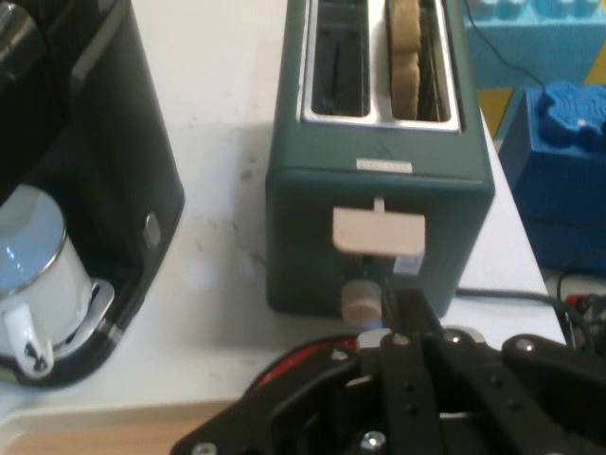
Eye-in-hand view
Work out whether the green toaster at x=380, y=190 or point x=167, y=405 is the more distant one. point x=167, y=405
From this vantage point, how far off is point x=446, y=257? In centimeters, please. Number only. 35.4
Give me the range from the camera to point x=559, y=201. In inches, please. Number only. 38.4
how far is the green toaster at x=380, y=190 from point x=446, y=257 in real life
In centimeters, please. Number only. 7.4
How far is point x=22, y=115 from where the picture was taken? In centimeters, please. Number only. 28.3
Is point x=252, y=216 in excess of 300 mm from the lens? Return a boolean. True
